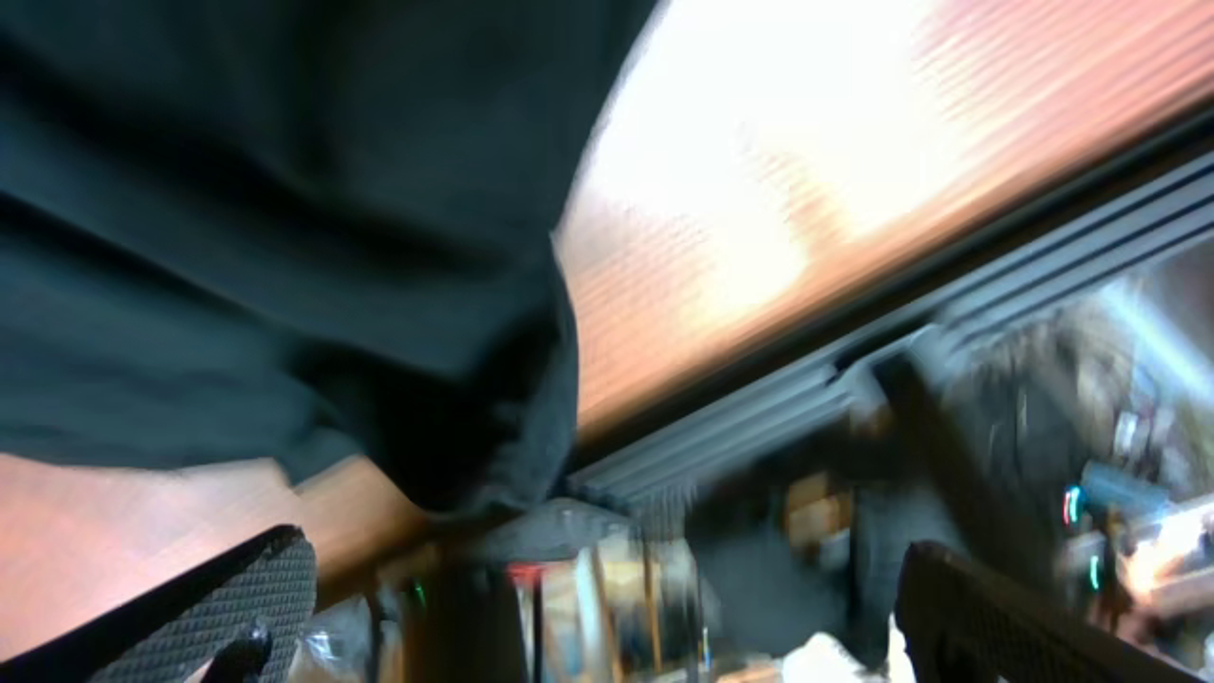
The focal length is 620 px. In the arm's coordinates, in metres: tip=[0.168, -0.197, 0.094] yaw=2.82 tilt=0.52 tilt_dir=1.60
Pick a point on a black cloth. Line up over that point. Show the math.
Black cloth: pixel (289, 162)
Going straight down, the gripper lands at: (527, 145)
Error right in the image ≈ -0.059 m
Error up in the image ≈ 0.002 m
Image right, in the arm's axes = (cos(yaw), sin(yaw)) = (cos(2.82), sin(2.82)) = (-0.949, 0.316)
Image up, in the arm's axes = (-sin(yaw), cos(yaw)) = (-0.316, -0.949)
Move = error right · image right + error up · image up = -0.059 · (-0.949, 0.316) + 0.002 · (-0.316, -0.949) = (0.055, -0.021) m
Goal = tip + move = (0.168, -0.197) + (0.055, -0.021) = (0.223, -0.218) m
Distance to move = √(0.055² + (-0.021)²) = 0.059 m
Lined up before moving (within 0.02 m)? 0.059 ≥ 0.02, so no
